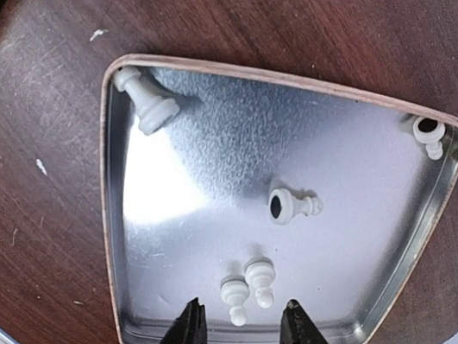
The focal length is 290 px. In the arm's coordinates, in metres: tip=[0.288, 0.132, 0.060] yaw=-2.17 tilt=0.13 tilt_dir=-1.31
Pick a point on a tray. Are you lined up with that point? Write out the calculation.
Tray: pixel (186, 187)
Where the gripper would land: (233, 237)
Error right in the image ≈ -0.020 m
Error up in the image ≈ 0.028 m
Image right, in the arm's axes = (cos(yaw), sin(yaw)) = (cos(-2.17), sin(-2.17)) = (-0.564, -0.826)
Image up, in the arm's axes = (-sin(yaw), cos(yaw)) = (0.826, -0.564)
Move = error right × image right + error up × image up = -0.020 × (-0.564, -0.826) + 0.028 × (0.826, -0.564) = (0.034, 0.001) m
Goal = tip + move = (0.288, 0.132) + (0.034, 0.001) = (0.322, 0.133) m
Distance to move = √(0.034² + 0.001²) = 0.034 m
Lined up (within 0.02 m)? 0.034 ≥ 0.02, so no
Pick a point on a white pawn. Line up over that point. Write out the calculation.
White pawn: pixel (260, 274)
Where the gripper would land: (233, 237)
Error right in the image ≈ 0.012 m
Error up in the image ≈ -0.021 m
Image right, in the arm's axes = (cos(yaw), sin(yaw)) = (cos(-2.17), sin(-2.17)) = (-0.564, -0.826)
Image up, in the arm's axes = (-sin(yaw), cos(yaw)) = (0.826, -0.564)
Move = error right × image right + error up × image up = 0.012 × (-0.564, -0.826) + (-0.021) × (0.826, -0.564) = (-0.024, 0.002) m
Goal = tip + move = (0.288, 0.132) + (-0.024, 0.002) = (0.264, 0.134) m
Distance to move = √((-0.024)² + 0.002²) = 0.024 m
Lined up to begin with (within 0.02 m)? 0.024 ≥ 0.02, so no
